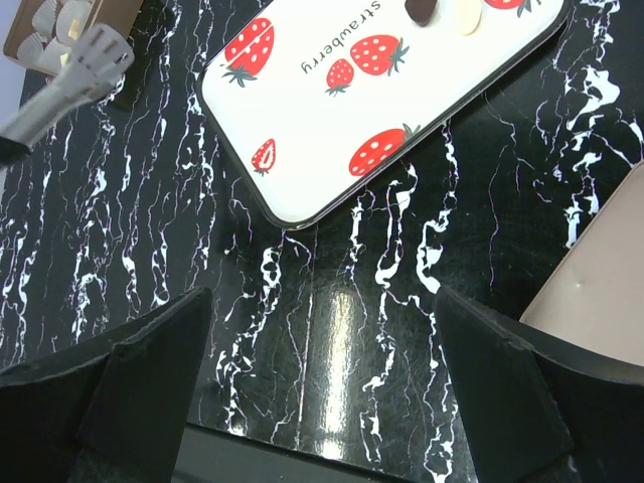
> Can you tell how far the point at x=535, y=467 is from the camera?
7.9 centimeters
> What distance is the point at x=531, y=453 from the camera at?
8.0 centimeters
> depth from camera for the point at x=275, y=154
44.6 centimeters
> I need to know which of the point at x=179, y=140 and the point at x=596, y=92 is farther from the camera.
the point at x=179, y=140
> Distance of the point at x=178, y=205 from the lens?
49.8 centimeters
